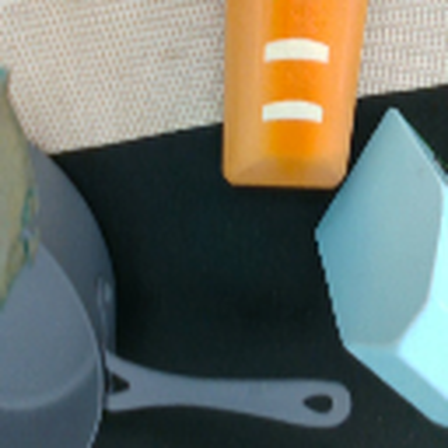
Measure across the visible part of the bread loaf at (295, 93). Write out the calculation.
Actual size ~ 4.6 cm
Endpoints: (227, 91), (356, 95)
Size in pixels = sqrt((356 - 227)**2 + (95 - 91)**2) = 129 px
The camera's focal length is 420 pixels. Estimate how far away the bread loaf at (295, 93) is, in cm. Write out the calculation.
Distance from the camera = focal length * actual size / size in pixels = 420 * 4.6 / 129 = 15.0 cm
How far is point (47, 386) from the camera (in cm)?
20.6
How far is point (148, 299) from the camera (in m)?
0.20
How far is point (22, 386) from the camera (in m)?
0.20
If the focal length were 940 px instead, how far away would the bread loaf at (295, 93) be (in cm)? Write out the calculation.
Distance from the camera = focal length * actual size / size in pixels = 940 * 4.6 / 129 = 33.5 cm
